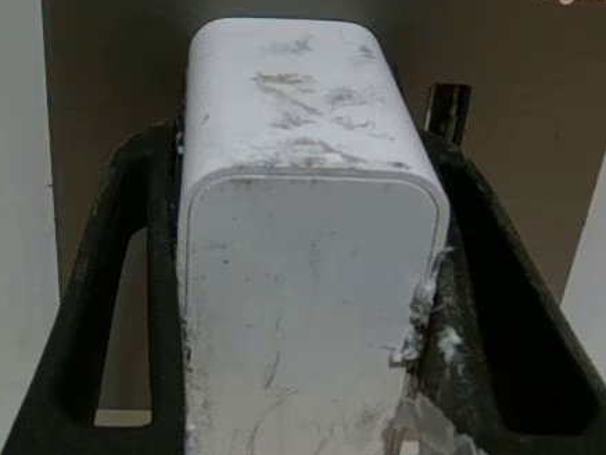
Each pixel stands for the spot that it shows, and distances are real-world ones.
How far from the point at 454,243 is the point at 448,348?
0.01 metres

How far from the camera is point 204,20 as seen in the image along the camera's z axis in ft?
0.42

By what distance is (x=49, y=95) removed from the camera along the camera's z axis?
0.13m

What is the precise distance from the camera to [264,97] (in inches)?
4.23

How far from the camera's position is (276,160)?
0.314 ft

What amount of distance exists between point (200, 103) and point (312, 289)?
0.03m

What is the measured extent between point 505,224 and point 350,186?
23 millimetres

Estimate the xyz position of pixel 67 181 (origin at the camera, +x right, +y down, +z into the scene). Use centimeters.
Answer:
(-3.7, -0.7, 13.9)

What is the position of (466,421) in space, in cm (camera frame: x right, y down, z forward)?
(1.6, 1.9, 9.0)

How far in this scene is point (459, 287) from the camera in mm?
102

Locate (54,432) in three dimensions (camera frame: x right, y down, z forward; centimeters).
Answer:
(-2.2, 1.8, 7.9)

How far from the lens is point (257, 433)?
0.12 meters

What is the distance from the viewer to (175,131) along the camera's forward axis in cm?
12.1

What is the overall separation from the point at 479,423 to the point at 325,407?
3.0 cm

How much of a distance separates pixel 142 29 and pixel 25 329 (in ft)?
0.21

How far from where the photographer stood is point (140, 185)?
11.4 cm

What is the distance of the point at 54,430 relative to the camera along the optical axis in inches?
3.12
